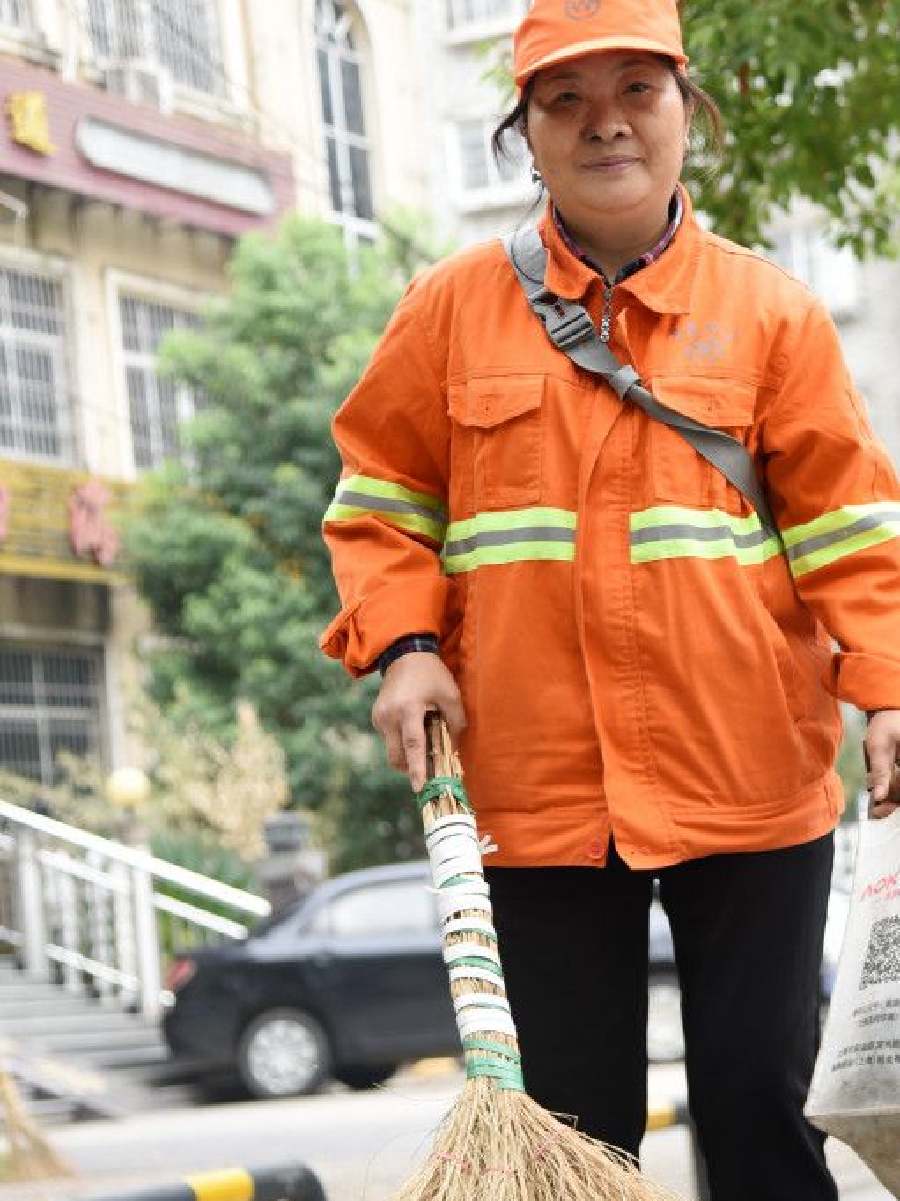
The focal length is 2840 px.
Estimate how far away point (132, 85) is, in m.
9.172
